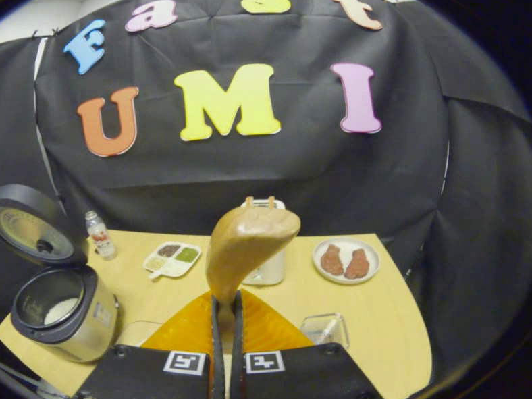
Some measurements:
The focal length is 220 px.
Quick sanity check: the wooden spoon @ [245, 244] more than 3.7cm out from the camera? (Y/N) Y
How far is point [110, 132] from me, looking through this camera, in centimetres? Its depth is about 66cm.
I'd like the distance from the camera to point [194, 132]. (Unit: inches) Approximately 29in.
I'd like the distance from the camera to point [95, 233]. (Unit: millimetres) It's about 507mm away.
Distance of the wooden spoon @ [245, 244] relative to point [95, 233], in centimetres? Somewhere around 67cm.
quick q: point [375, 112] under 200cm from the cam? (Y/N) Y
